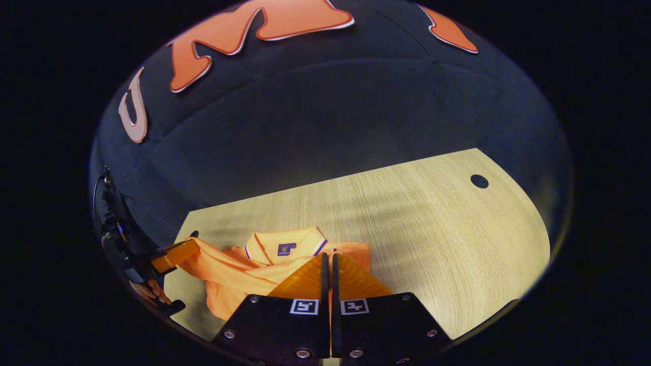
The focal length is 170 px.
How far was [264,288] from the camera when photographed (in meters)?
0.195

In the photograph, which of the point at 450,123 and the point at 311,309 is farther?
the point at 450,123

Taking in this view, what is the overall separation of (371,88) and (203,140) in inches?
14.42

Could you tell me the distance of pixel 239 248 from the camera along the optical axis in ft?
1.000

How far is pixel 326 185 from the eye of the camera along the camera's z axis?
0.404 m

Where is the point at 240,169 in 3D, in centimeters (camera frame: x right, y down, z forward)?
(-21.0, -5.1, 35.8)

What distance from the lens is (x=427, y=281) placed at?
16.7 cm

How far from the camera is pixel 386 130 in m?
0.305

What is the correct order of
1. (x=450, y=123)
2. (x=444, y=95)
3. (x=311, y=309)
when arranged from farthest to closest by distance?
1. (x=450, y=123)
2. (x=444, y=95)
3. (x=311, y=309)

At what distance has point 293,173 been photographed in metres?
0.389

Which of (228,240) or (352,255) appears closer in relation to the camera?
(352,255)

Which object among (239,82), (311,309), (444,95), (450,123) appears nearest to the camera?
(311,309)

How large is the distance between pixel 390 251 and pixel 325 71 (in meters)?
0.345

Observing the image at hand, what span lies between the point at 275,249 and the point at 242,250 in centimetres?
8.5

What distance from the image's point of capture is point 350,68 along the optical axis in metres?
0.199

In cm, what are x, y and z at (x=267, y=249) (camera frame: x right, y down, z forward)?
(-12.0, 14.4, 29.5)

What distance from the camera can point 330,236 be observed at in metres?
0.286

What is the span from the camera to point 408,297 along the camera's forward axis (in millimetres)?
61

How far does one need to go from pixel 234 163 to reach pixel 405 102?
40.0 centimetres

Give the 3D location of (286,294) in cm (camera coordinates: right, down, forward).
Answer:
(-2.4, 7.2, 7.6)

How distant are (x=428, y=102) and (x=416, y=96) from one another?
35mm

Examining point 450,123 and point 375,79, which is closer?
point 375,79

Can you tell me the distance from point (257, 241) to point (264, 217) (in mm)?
80
